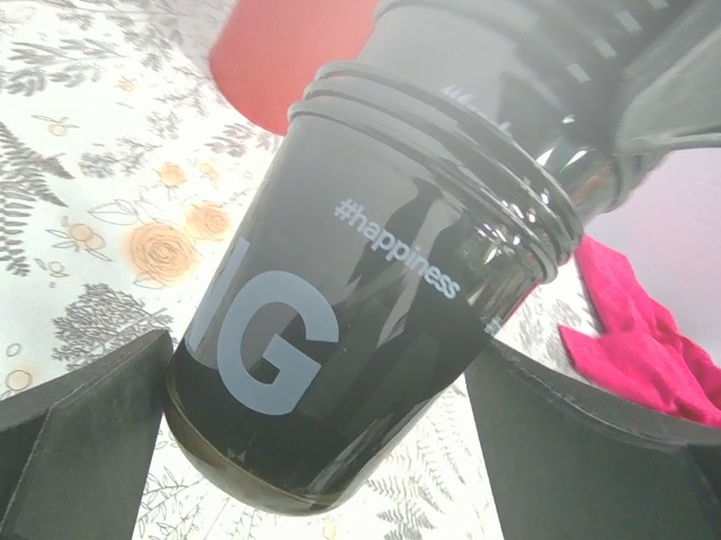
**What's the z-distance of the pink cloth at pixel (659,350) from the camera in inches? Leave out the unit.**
21.6

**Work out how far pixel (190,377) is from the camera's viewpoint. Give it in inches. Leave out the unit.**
4.6

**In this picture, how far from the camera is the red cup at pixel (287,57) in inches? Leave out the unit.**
13.0

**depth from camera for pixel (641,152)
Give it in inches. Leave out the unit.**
4.4

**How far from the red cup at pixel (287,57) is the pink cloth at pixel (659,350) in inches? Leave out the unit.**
19.5

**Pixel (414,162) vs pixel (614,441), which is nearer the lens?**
pixel (614,441)

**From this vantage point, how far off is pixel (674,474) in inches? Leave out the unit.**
2.5

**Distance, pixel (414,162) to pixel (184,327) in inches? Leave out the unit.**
7.6

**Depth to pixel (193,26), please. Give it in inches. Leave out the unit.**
14.7

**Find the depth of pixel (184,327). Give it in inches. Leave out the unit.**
10.0

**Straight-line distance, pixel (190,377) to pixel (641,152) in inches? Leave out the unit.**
4.6

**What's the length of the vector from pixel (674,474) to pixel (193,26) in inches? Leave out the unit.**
16.4

